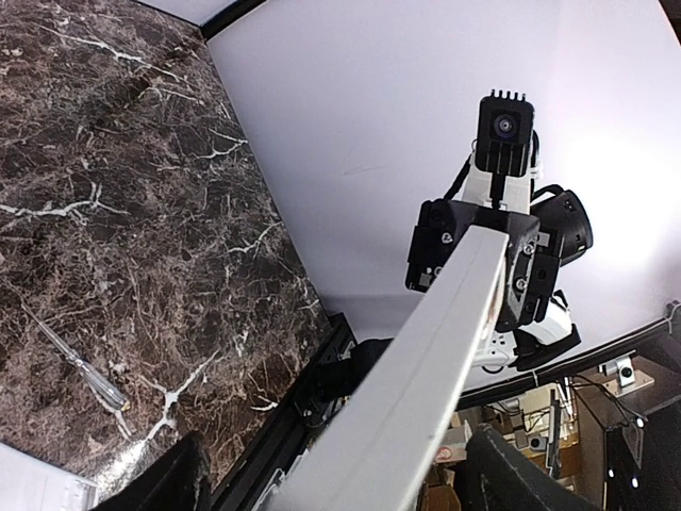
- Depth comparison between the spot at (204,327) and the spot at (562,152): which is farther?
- The spot at (562,152).
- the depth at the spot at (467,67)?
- 60.0 cm.
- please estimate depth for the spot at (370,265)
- 75.0 cm.
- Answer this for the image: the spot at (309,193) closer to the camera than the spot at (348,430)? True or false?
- False.
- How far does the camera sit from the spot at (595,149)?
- 55.8 cm.
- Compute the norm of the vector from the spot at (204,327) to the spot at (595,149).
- 73.8 cm.
